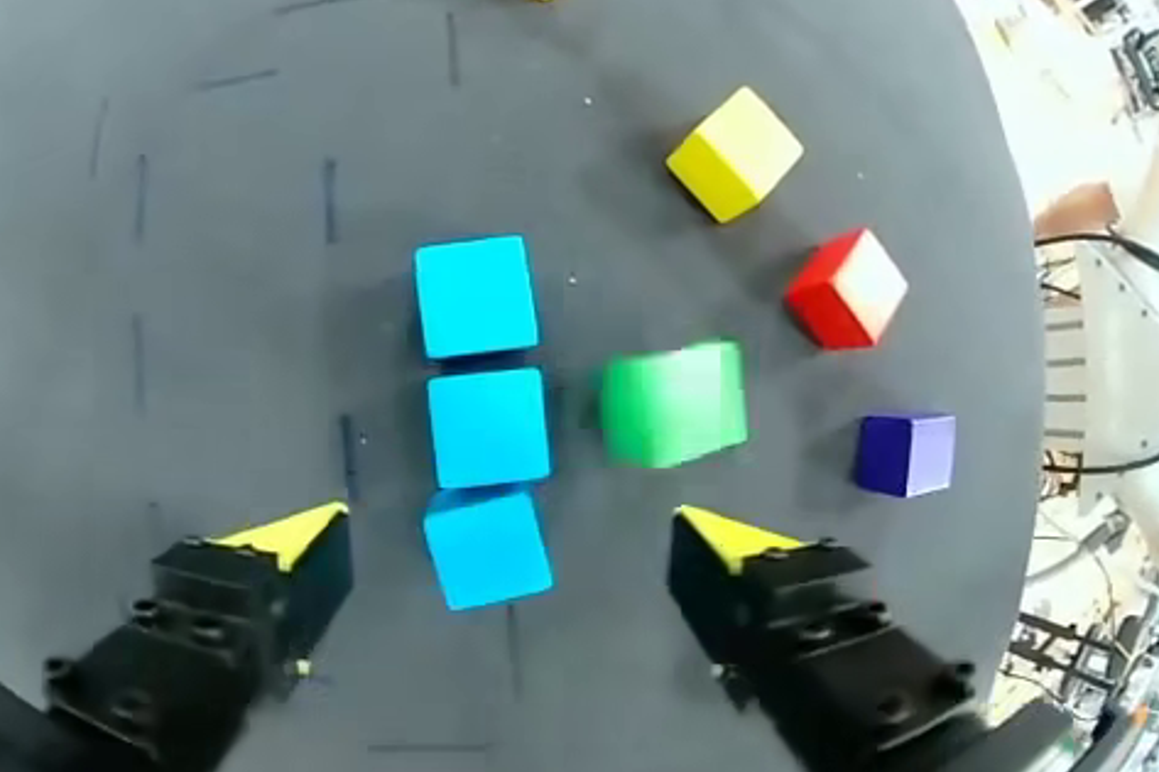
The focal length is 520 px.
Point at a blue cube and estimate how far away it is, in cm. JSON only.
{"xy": [471, 285], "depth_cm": 13.6}
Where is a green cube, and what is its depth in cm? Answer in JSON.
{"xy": [672, 408], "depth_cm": 13.2}
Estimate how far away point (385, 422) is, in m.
0.16
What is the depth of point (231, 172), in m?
0.17
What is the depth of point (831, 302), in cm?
14.9
